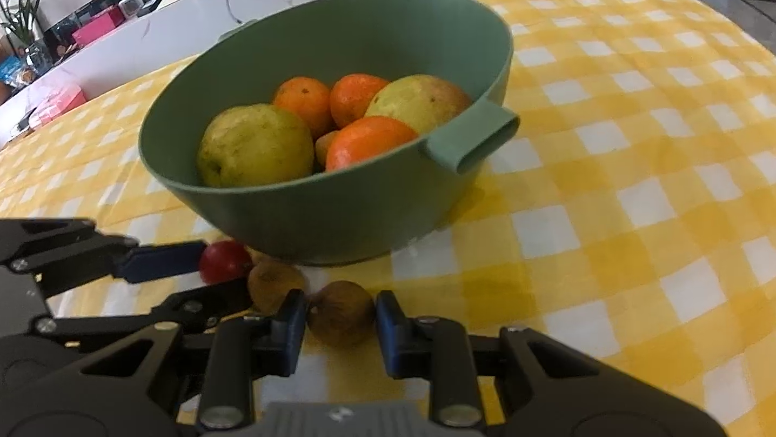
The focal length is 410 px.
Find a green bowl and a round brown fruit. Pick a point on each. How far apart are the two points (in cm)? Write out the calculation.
Green bowl: at (361, 212), depth: about 14.5 cm
Round brown fruit: at (342, 307), depth: about 13.7 cm
Offset in the image plane: about 3.3 cm
Depth offset = 14.5 - 13.7 = 0.8 cm
Total distance = sqrt(offset in the image plane^2 + depth offset^2) = sqrt(3.3^2 + 0.8^2) = 3.4 cm
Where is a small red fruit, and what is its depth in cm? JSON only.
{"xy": [226, 260], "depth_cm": 19.1}
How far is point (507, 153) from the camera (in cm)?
22.0
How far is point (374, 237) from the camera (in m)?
0.167
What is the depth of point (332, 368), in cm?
16.3
